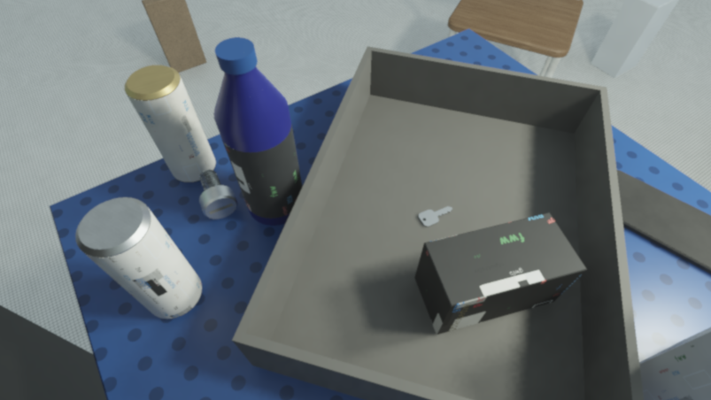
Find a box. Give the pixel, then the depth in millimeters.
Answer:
(495, 272), 341 millimeters

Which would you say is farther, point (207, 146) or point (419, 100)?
point (419, 100)

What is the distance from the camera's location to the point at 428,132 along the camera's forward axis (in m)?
0.544

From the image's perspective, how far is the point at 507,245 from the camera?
35.7cm

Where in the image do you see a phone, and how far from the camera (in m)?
(683, 229), 0.446 m

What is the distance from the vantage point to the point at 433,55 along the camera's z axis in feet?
2.134

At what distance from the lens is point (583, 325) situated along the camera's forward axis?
38.6 centimetres

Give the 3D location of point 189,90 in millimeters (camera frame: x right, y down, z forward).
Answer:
(-802, -527, 1969)

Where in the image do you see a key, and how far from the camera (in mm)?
(432, 216), 460 mm

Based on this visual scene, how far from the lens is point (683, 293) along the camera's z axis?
1.346 feet

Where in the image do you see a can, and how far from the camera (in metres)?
(139, 256), 0.306 metres

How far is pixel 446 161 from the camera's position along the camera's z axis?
20.19 inches

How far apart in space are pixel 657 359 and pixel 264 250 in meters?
0.362

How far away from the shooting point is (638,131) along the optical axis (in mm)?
1807

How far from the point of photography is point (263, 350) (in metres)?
0.306

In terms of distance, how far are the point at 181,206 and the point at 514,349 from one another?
0.389 metres

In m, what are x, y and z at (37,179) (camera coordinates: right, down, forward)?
(-1.277, -0.083, 1.645)

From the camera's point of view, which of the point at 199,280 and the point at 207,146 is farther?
the point at 207,146

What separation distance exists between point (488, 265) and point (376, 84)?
0.325m

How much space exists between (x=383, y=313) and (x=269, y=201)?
6.42 inches

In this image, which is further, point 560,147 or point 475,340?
point 560,147
